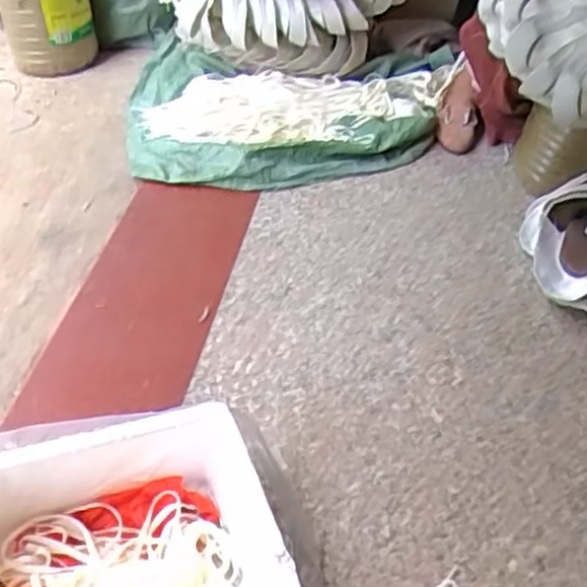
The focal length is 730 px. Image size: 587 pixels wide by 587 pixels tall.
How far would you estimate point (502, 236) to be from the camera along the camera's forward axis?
4.396 feet

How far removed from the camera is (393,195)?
1.375m

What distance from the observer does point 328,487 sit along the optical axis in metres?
0.965

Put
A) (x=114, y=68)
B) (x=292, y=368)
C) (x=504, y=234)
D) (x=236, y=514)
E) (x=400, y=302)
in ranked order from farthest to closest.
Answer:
(x=114, y=68) → (x=504, y=234) → (x=400, y=302) → (x=292, y=368) → (x=236, y=514)

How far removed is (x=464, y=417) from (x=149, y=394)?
1.477 feet

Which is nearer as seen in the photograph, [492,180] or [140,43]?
[492,180]

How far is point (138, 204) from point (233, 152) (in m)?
0.206

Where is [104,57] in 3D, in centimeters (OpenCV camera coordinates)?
(-42.6, -53.1, 162.4)

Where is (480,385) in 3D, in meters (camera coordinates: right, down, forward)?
(0.280, 0.137, 1.110)

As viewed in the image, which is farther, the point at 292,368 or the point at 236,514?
the point at 292,368

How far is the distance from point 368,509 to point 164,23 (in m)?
1.121

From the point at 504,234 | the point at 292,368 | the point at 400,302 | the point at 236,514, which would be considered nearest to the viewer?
the point at 236,514

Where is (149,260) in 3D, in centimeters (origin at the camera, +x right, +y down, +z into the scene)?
(-23.7, -5.4, 119.9)

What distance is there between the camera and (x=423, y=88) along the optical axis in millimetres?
1530

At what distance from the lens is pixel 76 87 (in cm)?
163.4

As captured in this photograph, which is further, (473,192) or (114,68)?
(114,68)

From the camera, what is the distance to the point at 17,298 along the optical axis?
3.804ft

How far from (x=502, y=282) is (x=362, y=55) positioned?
57.0 cm

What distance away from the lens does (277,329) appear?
44.74 inches

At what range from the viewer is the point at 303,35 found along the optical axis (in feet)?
4.712

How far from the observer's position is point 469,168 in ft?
4.821

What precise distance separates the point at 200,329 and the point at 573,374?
0.578m

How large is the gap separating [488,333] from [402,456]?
28.4cm
